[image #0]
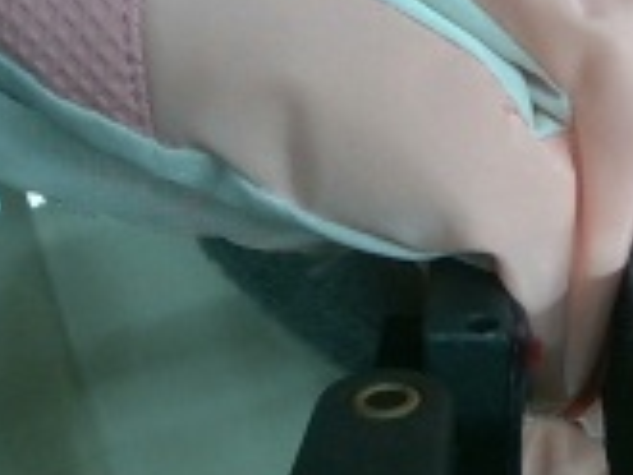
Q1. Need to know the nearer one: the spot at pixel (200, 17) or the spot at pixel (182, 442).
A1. the spot at pixel (200, 17)

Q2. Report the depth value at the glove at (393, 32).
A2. 7.0 centimeters

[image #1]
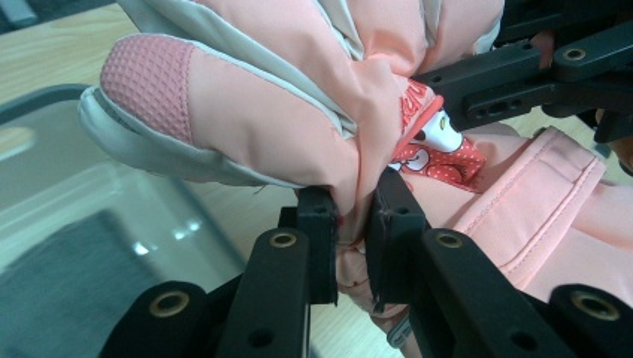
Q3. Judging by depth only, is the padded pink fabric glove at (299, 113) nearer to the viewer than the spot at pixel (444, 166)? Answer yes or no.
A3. yes

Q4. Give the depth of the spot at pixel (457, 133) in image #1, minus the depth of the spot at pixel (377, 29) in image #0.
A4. 2.8 centimeters

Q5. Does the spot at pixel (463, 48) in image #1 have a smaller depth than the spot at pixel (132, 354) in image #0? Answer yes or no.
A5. yes

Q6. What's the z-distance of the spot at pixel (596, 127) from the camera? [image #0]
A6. 7.2 centimeters

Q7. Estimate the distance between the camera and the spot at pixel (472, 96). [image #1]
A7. 9.3 centimeters

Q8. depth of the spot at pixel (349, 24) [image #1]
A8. 7.5 centimeters

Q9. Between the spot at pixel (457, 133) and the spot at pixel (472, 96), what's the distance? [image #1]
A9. 1.2 centimeters

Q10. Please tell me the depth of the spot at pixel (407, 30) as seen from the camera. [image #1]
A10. 8.1 centimeters

